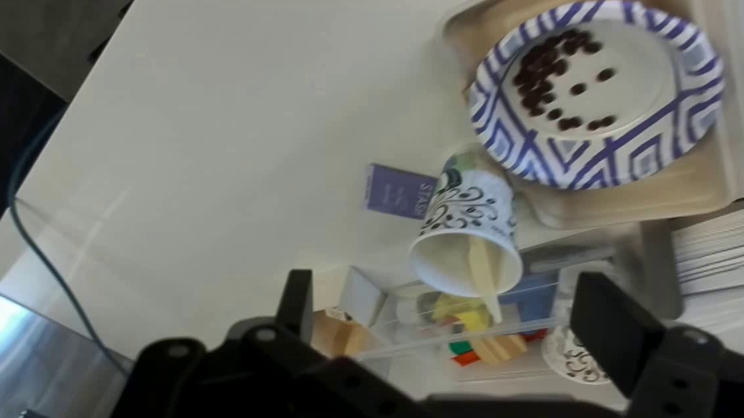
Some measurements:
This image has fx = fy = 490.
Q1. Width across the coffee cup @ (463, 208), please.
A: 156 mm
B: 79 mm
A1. B

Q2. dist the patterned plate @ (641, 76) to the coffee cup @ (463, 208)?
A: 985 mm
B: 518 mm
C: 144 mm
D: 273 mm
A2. C

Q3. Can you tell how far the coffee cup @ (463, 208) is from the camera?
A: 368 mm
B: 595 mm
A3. A

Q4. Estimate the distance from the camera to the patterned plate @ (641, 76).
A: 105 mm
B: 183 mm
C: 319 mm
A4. C

